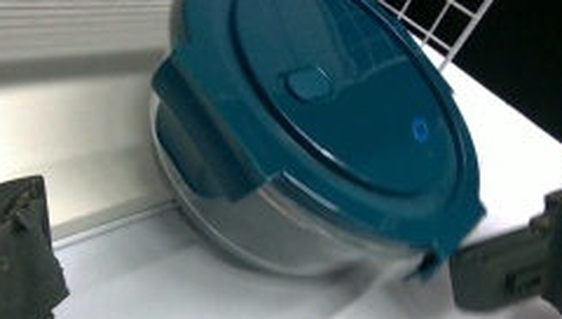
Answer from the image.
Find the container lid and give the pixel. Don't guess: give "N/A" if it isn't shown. (x=329, y=99)
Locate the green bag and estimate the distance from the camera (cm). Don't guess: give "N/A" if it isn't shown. N/A
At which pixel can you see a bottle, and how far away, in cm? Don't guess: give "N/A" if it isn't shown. N/A
